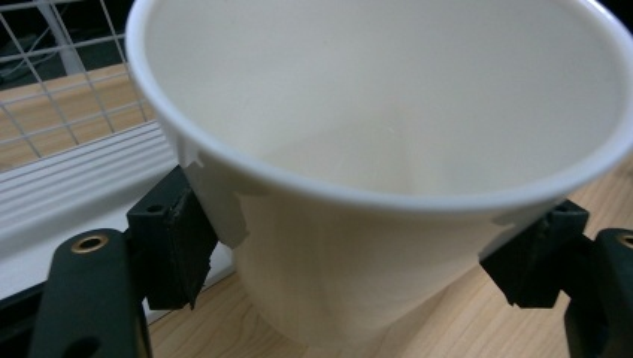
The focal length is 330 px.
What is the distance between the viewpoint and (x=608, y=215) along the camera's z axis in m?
0.259

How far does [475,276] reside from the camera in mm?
211

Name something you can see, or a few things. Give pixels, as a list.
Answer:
- cup (388, 112)

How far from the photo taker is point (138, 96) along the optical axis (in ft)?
1.017

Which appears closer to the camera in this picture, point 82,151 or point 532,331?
point 532,331

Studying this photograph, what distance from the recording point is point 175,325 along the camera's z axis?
0.175m

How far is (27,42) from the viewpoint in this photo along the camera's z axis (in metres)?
1.493

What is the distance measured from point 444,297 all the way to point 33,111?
36.4cm

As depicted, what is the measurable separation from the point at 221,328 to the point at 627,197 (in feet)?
1.112

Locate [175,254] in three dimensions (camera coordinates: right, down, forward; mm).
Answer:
(-31, 16, 70)

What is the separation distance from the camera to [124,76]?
33.1cm

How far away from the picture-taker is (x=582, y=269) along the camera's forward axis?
6.9 centimetres

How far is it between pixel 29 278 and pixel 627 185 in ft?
1.462

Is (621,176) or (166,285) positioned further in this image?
(621,176)

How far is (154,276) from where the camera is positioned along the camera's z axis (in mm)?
72

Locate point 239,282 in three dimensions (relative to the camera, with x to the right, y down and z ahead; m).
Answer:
(-0.046, 0.062, 0.194)

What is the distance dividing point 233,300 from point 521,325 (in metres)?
0.171
